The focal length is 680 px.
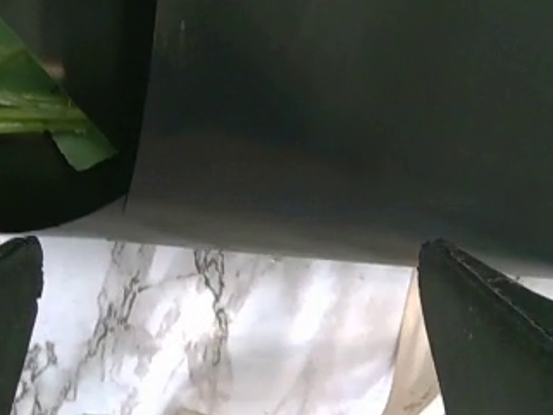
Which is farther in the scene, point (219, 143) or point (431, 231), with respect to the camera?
point (431, 231)

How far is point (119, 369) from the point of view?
230mm

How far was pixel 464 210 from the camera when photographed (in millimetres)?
181

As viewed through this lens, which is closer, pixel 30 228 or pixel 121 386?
pixel 30 228

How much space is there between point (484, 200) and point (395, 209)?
0.093 ft

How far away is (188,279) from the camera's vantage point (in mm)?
228

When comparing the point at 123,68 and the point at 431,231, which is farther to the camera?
the point at 431,231

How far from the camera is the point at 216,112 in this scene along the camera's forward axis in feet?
0.43

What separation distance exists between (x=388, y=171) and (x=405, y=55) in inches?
1.13

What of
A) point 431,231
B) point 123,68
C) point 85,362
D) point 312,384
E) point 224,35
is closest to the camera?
point 224,35

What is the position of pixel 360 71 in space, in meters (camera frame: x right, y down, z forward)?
(0.017, -0.028, 0.138)

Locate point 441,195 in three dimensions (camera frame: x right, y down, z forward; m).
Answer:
(0.042, -0.003, 0.173)

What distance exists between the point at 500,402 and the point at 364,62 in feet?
0.23

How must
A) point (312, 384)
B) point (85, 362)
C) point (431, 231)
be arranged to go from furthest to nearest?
point (312, 384), point (85, 362), point (431, 231)

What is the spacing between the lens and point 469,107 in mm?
160

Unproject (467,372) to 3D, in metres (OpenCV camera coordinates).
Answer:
(0.034, 0.029, 0.122)

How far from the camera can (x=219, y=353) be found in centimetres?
24.0

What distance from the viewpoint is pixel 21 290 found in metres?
0.14

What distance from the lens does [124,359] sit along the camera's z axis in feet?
0.75

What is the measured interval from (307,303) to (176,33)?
0.469 ft

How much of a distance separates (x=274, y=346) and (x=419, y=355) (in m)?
0.06

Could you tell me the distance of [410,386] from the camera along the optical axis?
0.27 metres

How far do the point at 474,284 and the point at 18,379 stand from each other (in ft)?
0.30
